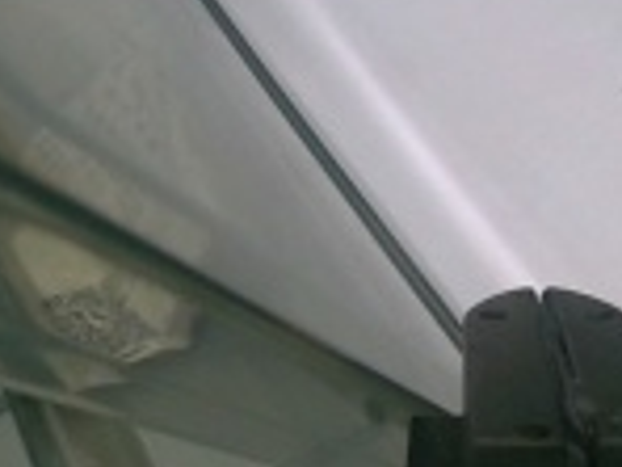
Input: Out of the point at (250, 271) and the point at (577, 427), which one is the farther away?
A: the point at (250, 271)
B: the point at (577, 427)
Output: A
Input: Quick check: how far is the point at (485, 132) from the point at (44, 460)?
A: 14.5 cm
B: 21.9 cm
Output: A
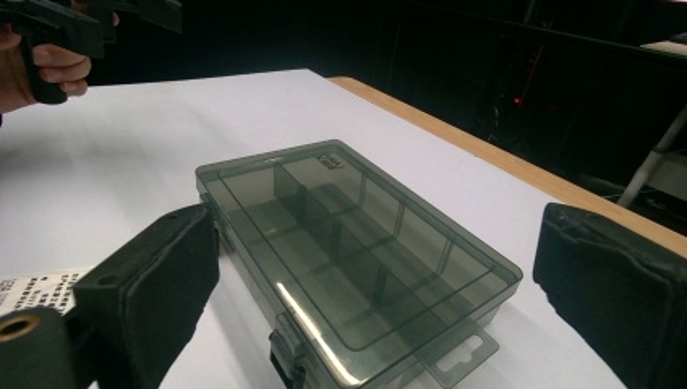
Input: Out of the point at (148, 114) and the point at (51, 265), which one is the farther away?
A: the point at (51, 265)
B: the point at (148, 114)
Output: B
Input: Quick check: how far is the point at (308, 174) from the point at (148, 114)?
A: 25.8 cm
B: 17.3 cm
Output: A
